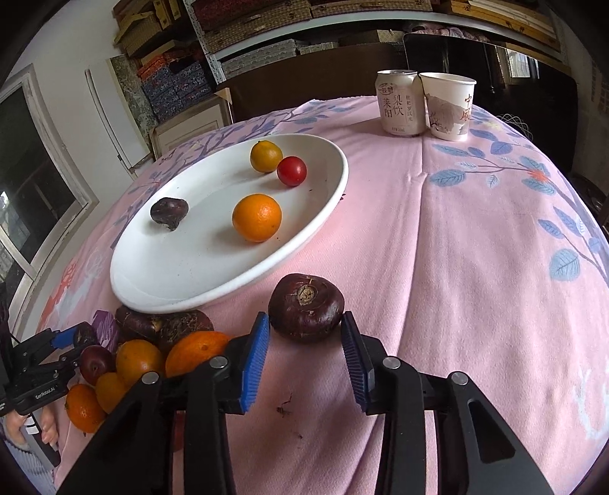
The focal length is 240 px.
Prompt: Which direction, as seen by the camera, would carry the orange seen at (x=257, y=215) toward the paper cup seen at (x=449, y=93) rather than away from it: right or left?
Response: right

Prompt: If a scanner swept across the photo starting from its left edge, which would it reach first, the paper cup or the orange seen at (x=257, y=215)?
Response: the orange

